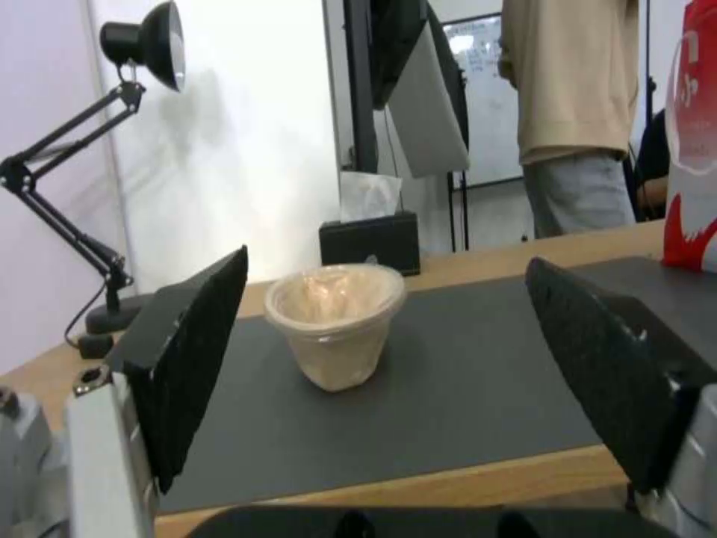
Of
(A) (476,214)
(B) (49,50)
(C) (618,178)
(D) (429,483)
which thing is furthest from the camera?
(A) (476,214)

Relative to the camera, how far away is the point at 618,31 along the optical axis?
1.098m

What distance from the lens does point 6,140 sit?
82.8 cm

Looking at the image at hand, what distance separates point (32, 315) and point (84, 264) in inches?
6.47

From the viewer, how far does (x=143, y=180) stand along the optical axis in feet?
2.890

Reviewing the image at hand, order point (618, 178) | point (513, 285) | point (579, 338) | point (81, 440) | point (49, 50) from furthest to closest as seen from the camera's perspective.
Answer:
1. point (618, 178)
2. point (49, 50)
3. point (513, 285)
4. point (579, 338)
5. point (81, 440)

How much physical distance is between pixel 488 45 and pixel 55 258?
9.018ft

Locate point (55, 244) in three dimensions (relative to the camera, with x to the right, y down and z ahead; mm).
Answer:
(-735, -43, 863)

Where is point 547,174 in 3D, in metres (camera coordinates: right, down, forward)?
(0.662, -0.248, 1.264)

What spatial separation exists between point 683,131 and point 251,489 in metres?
0.619

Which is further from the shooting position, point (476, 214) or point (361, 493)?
point (476, 214)

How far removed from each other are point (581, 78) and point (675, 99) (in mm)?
755

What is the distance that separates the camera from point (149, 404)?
7.8cm

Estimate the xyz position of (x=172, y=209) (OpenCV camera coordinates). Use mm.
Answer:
(-460, -110, 888)

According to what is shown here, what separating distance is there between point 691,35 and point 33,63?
1.224 meters

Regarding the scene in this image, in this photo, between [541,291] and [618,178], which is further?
[618,178]

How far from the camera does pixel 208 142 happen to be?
2.866 feet

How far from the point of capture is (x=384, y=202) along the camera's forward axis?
2.504 ft

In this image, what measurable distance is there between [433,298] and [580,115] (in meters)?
0.917

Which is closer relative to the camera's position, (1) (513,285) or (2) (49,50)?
(1) (513,285)

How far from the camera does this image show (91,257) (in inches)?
28.16

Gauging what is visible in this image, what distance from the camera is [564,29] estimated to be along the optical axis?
3.705 feet

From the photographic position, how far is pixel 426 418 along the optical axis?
0.310m
